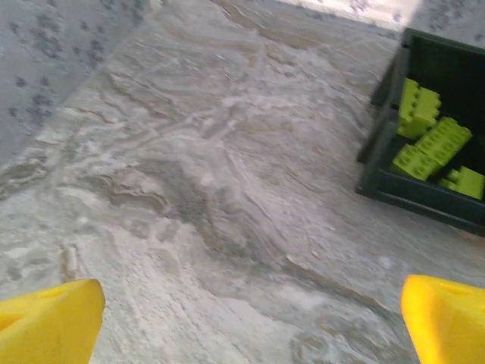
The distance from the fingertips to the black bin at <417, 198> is 21.2 centimetres.
